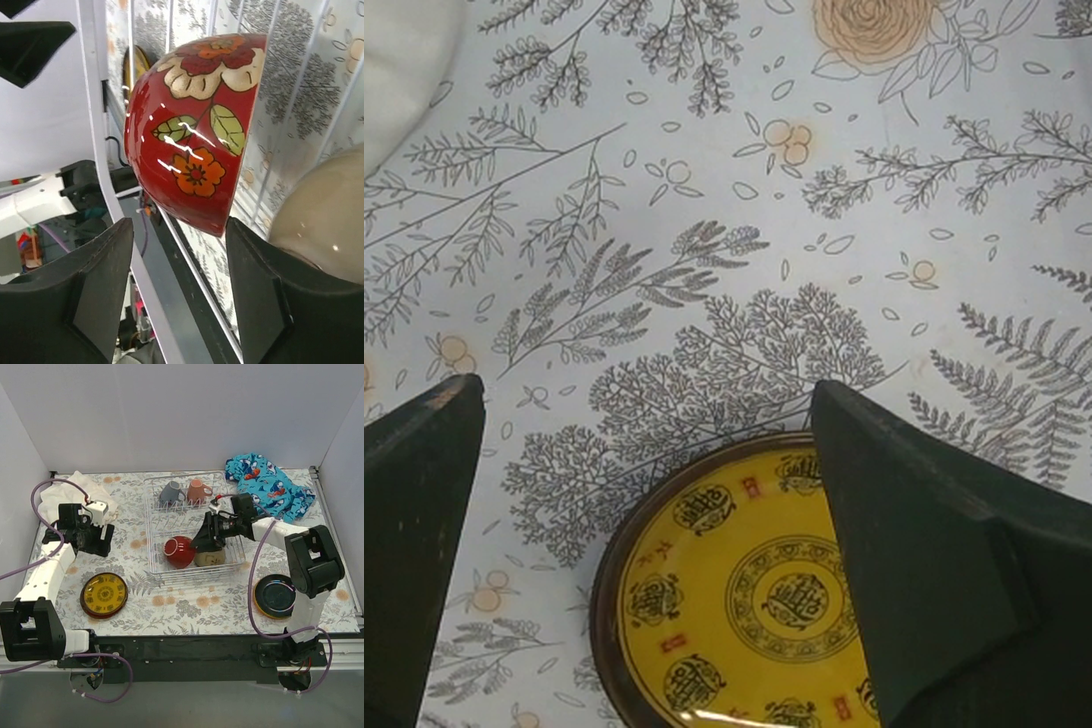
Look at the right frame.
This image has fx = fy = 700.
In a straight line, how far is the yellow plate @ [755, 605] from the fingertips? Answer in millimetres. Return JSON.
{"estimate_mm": 155}
